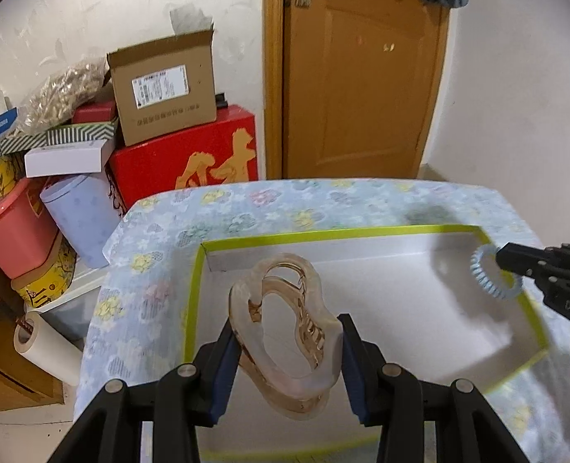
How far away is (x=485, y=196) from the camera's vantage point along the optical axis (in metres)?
0.327

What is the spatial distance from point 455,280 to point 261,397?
200mm

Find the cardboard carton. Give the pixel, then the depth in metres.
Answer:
(163, 91), 0.483 metres

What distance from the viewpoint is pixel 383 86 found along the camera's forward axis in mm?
870

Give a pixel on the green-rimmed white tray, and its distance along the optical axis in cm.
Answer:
(196, 286), 16.8 cm

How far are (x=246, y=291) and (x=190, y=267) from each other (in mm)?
120

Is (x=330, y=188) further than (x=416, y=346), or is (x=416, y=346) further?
(x=330, y=188)

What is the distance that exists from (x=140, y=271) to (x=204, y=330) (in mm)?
100

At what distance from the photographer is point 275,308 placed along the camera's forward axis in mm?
184

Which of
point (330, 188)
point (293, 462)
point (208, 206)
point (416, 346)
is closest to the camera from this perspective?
point (293, 462)

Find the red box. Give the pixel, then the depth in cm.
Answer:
(192, 166), 63.0 cm

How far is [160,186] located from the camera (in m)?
0.613

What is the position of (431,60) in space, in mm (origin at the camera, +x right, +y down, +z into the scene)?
(682, -835, 856)

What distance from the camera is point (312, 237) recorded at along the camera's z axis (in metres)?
0.203

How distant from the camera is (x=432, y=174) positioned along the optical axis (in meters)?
1.305

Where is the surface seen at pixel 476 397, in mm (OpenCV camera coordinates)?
(59, 49, 48)

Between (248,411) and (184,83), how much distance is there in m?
0.632

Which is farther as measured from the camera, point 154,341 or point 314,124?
point 314,124

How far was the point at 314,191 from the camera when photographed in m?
0.303

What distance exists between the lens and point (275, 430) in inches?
4.62
